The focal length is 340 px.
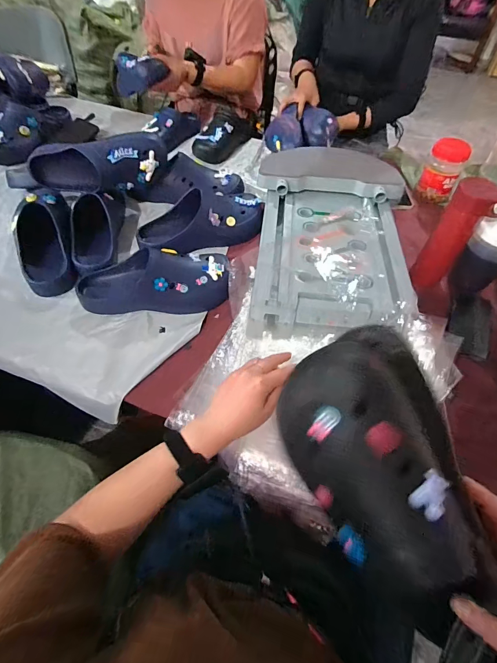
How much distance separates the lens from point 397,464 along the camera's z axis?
0.231m

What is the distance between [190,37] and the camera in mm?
1180

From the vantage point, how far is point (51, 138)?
1.020 meters

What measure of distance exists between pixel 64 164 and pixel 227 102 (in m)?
0.792

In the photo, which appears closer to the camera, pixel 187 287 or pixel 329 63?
pixel 187 287

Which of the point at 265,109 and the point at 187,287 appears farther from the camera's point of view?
the point at 265,109

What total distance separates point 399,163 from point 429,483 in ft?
3.600

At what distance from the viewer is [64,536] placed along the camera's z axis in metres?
0.344

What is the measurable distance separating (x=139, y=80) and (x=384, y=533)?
1248mm

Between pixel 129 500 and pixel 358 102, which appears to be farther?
pixel 358 102

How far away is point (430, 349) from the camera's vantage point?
0.617 meters

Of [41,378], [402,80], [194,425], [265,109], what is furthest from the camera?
[265,109]

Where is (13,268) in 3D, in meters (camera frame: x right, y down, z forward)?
(-0.500, -0.135, 0.719)

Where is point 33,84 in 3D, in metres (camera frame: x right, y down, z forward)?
(-0.703, -0.810, 1.108)

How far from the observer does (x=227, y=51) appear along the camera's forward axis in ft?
3.951

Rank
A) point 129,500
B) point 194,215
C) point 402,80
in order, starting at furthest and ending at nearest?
point 402,80
point 194,215
point 129,500

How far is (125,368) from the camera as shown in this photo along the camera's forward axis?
1.971ft

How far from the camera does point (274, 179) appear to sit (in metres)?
0.809

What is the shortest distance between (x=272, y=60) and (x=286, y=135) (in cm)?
88.5

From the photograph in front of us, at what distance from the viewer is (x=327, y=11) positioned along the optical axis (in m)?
1.092

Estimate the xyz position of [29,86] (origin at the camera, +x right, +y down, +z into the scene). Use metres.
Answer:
(-0.707, -0.791, 1.091)

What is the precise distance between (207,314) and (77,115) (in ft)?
3.105

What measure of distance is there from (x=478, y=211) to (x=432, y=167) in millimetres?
396
